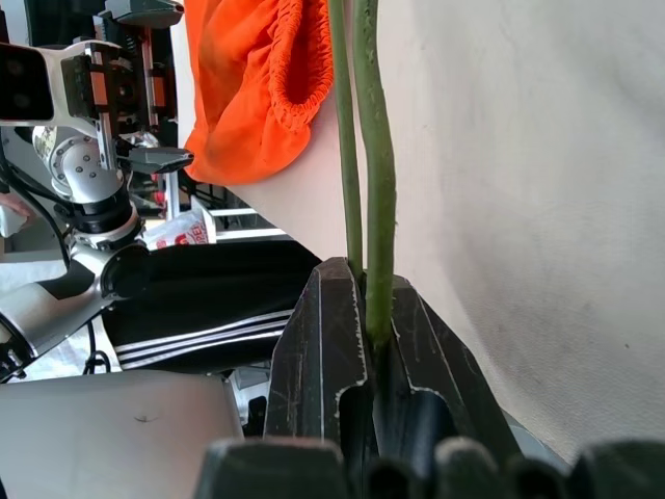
the surface at (641, 217) depth (from camera)	8.2 cm
camera depth of the surface at (351, 281)	7.8 cm
closer one (the surface at (496, 299), the surface at (55, 56))	the surface at (496, 299)
the surface at (497, 172) distance from lens	11.2 cm
